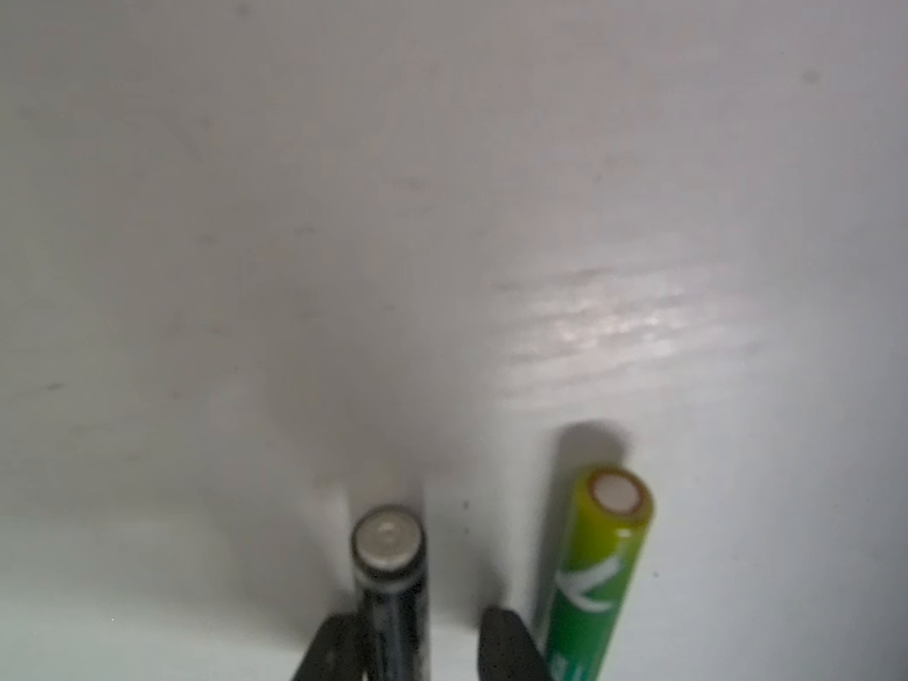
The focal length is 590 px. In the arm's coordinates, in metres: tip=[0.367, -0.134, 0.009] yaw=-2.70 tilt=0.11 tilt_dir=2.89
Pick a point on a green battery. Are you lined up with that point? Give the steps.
Green battery: at (596, 587)
Spot straight below the gripper: (429, 640)
Offset right in the picture: about 0.021 m
Offset up in the picture: about 0.022 m
Picture right, in the arm's axes = (cos(yaw), sin(yaw)) = (cos(-2.70), sin(-2.70)) = (-0.904, -0.427)
Picture up, in the arm's axes = (-sin(yaw), cos(yaw)) = (0.427, -0.904)
Move = offset right * picture right + offset up * picture up = 0.021 * (-0.904, -0.427) + 0.022 * (0.427, -0.904) = (-0.010, -0.029) m
New position = tip + move = (0.367, -0.134) + (-0.010, -0.029) = (0.357, -0.163) m
Distance to move = sqrt((-0.010)^2 + (-0.029)^2) = 0.031 m
Lined up (within 0.02 m)? 0.031 >= 0.02, so no
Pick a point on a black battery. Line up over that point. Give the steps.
Black battery: at (393, 626)
Spot straight below the gripper: (429, 640)
Offset right in the picture: about -0.005 m
Offset up in the picture: about 0.017 m
Picture right, in the arm's axes = (cos(yaw), sin(yaw)) = (cos(-2.70), sin(-2.70)) = (-0.904, -0.427)
Picture up, in the arm's axes = (-sin(yaw), cos(yaw)) = (0.427, -0.904)
Move = offset right * picture right + offset up * picture up = -0.005 * (-0.904, -0.427) + 0.017 * (0.427, -0.904) = (0.012, -0.013) m
New position = tip + move = (0.367, -0.134) + (0.012, -0.013) = (0.379, -0.147) m
Distance to move = sqrt(0.012^2 + (-0.013)^2) = 0.018 m
Lined up before the move (within 0.02 m)? 0.018 < 0.02, so yes
